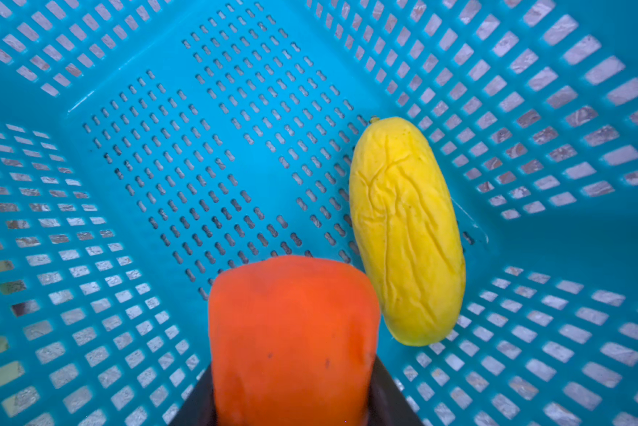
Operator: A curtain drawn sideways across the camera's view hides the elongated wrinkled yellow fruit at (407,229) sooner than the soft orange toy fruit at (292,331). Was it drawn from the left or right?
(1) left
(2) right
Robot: (2)
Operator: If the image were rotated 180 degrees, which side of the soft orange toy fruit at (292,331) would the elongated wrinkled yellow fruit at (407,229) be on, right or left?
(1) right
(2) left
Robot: (2)
